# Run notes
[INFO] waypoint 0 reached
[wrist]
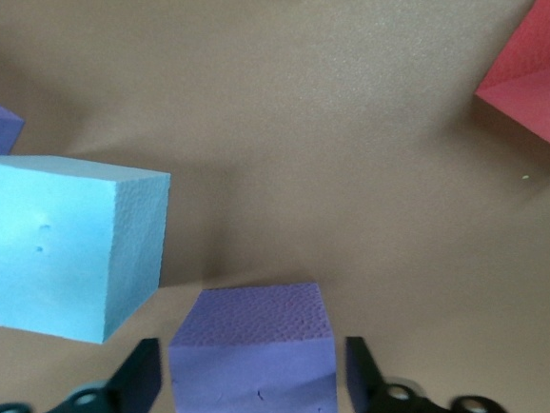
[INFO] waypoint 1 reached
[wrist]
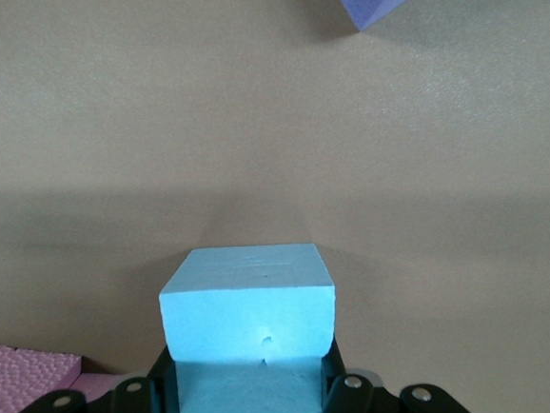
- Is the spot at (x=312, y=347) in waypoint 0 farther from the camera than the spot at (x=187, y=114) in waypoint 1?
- No
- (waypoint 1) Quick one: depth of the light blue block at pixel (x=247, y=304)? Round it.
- Roughly 12 centimetres
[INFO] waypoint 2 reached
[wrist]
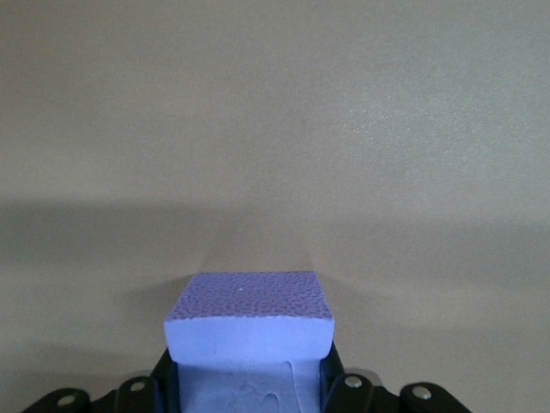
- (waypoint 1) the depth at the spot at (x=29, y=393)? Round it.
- Roughly 17 centimetres
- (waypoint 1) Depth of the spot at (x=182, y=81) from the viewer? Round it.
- Roughly 17 centimetres
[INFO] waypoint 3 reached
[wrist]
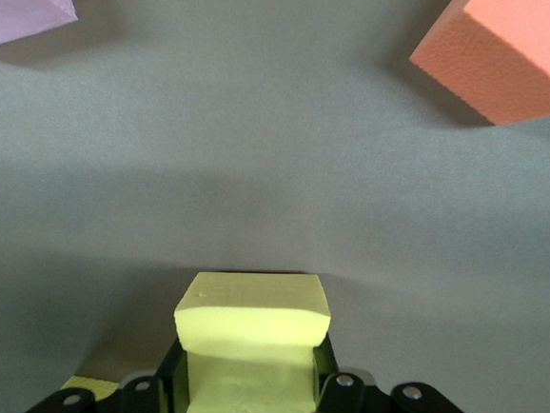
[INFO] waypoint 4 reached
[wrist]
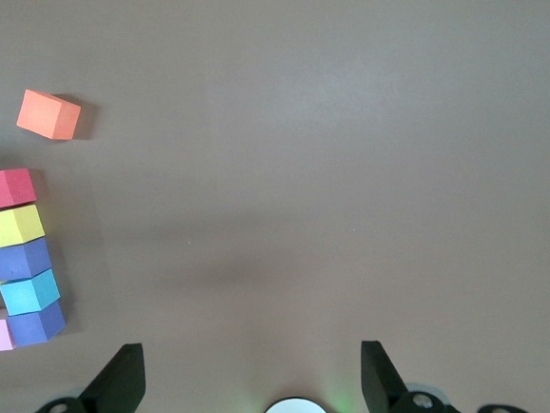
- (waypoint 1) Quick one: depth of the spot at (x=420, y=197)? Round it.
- Roughly 18 centimetres
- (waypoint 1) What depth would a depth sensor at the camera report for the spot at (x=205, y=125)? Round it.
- Roughly 17 centimetres
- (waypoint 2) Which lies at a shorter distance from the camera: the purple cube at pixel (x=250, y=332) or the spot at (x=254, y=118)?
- The purple cube at pixel (x=250, y=332)
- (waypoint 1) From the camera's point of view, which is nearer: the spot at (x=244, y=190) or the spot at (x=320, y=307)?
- The spot at (x=320, y=307)
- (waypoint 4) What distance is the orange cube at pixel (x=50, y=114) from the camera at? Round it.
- Roughly 59 centimetres
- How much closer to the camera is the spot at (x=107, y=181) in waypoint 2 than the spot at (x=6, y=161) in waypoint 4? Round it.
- 49 centimetres
